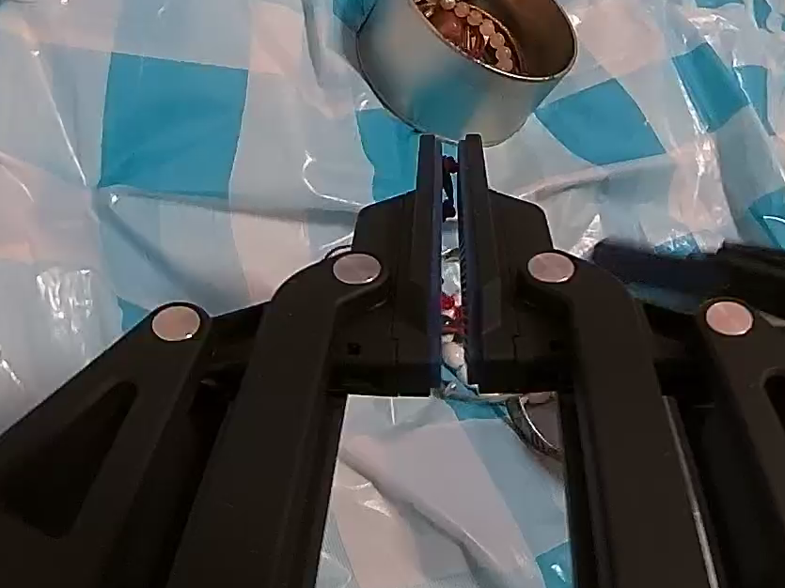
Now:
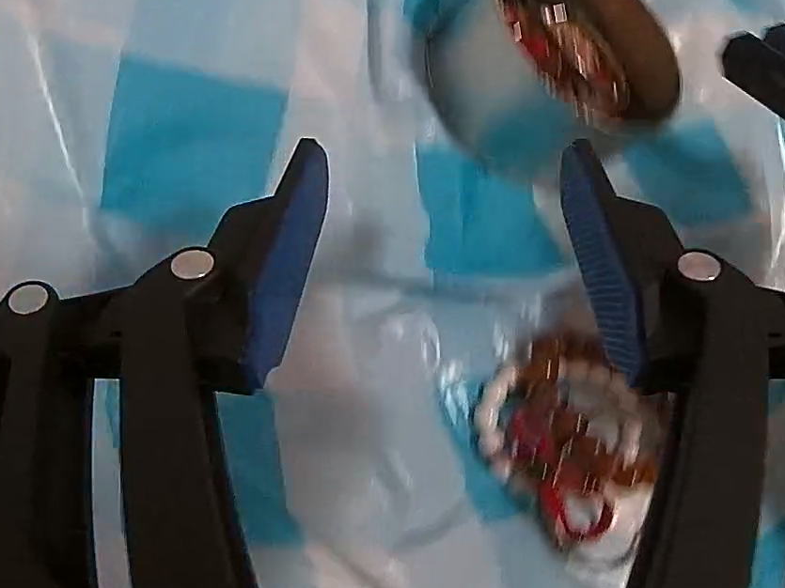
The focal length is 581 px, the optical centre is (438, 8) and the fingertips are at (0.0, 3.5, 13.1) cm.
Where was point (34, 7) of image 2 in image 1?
[34, 25]
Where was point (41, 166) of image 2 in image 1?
[49, 154]
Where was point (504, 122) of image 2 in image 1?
[426, 89]
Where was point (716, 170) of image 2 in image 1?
[626, 120]
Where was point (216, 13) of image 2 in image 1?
[184, 19]
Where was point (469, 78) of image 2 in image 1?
[393, 56]
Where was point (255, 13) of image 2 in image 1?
[214, 17]
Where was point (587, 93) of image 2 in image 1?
[494, 61]
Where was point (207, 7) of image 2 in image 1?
[177, 13]
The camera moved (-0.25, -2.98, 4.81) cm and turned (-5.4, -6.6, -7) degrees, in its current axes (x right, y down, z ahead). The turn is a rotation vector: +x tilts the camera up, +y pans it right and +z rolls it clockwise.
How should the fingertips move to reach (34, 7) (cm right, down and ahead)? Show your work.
Match in image 1: (34, 25)
Lens distortion: too large to triangulate
Depth ≈ 16.0 cm
Right of the camera ≈ -13.5 cm
Down from the camera ≈ 0.0 cm
From the fingertips = (right, down, depth) − fingertips = (-13.5, 0.0, 16.0) − (0.0, 3.5, 13.1) = (-13.5, -3.5, 2.9) cm
Between the fingers? no
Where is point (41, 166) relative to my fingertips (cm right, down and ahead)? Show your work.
Match in image 1: (49, 154)
Lens distortion: too large to triangulate
Depth ≈ 14.6 cm
Right of the camera ≈ -12.4 cm
Down from the camera ≈ 5.0 cm
From the fingertips = (right, down, depth) − fingertips = (-12.4, 5.0, 14.6) − (0.0, 3.5, 13.1) = (-12.4, 1.5, 1.5) cm
Between the fingers? no
